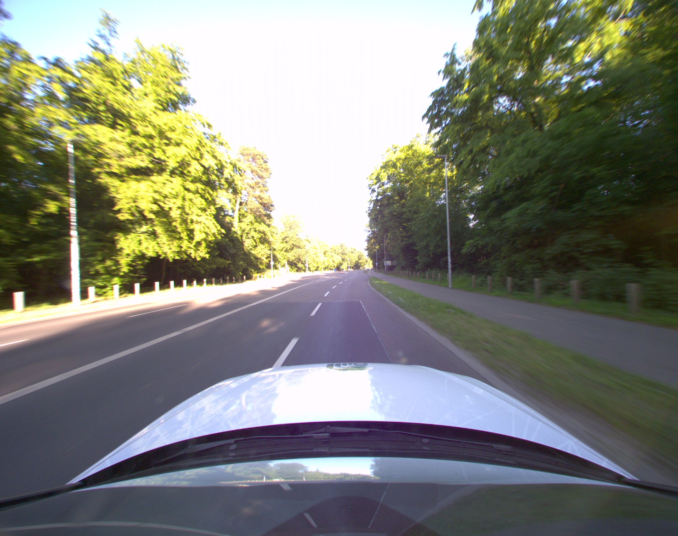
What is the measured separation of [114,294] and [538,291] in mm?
23074

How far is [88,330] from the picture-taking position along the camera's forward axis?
6667 mm

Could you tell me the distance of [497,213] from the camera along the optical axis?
14518 mm

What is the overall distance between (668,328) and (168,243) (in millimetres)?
24865

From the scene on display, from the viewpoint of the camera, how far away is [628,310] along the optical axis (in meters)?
6.78

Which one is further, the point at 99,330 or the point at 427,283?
the point at 427,283

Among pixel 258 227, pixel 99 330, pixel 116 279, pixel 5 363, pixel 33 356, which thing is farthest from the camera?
pixel 258 227

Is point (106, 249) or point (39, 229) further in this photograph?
point (106, 249)

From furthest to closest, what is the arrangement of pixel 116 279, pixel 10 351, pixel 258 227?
pixel 258 227, pixel 116 279, pixel 10 351

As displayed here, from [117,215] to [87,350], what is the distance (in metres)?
17.0

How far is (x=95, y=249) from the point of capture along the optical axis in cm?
1637

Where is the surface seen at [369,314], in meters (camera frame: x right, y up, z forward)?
(0.84, -1.58, 8.38)

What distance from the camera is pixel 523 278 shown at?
42.9 feet

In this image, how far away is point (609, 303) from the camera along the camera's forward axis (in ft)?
24.7

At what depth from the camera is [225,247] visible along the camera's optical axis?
1393 inches

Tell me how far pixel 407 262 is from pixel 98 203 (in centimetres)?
3187

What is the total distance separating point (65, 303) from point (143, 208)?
7097 millimetres

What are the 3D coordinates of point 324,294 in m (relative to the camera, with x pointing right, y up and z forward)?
(-1.14, -1.68, 15.26)

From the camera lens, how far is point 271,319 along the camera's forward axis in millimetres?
7717

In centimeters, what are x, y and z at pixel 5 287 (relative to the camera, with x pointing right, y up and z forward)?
(-1530, -95, 1146)

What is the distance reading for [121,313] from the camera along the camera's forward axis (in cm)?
929

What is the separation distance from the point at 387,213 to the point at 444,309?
28.9 metres

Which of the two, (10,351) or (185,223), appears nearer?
(10,351)
